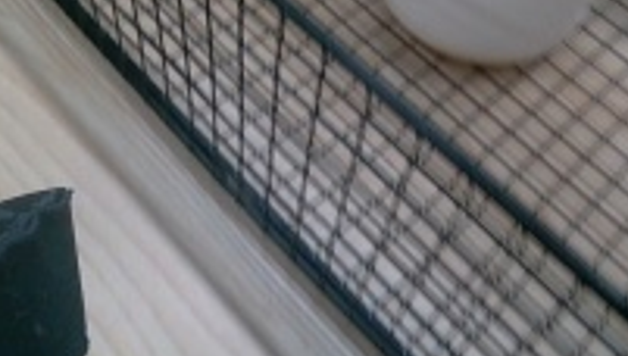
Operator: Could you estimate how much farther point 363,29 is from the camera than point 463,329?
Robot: 6.2 centimetres
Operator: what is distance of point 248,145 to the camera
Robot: 23.8 centimetres
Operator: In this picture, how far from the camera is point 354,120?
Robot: 24.7 centimetres
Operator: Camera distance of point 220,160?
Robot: 23.0 centimetres
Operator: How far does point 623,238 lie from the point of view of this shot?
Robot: 22.9 centimetres
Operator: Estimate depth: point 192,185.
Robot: 23.3 centimetres
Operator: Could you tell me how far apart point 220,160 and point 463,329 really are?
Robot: 9.6 centimetres
